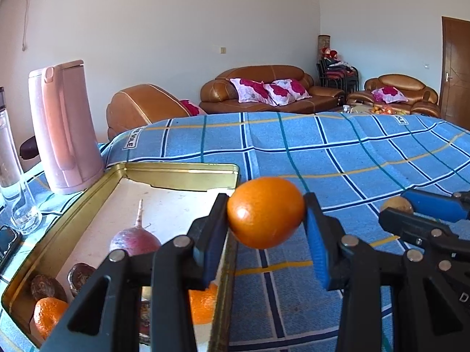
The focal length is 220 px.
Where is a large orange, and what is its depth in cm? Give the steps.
Pixel: (267, 206)
Opposite edges: (233, 232), (298, 189)
Apparent span = √((298 - 233)² + (232 - 189)²) = 78 px
Real span ≈ 3.7 cm
Depth = focal length · real span / apparent span = 220 · 3.7 / 78 = 10.4 cm
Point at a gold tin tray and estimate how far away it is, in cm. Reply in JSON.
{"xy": [148, 172], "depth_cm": 29.2}
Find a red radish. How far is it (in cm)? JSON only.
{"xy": [136, 241], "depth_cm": 14.9}
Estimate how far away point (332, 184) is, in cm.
32.4
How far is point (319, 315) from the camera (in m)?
0.134
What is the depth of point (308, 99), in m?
3.001
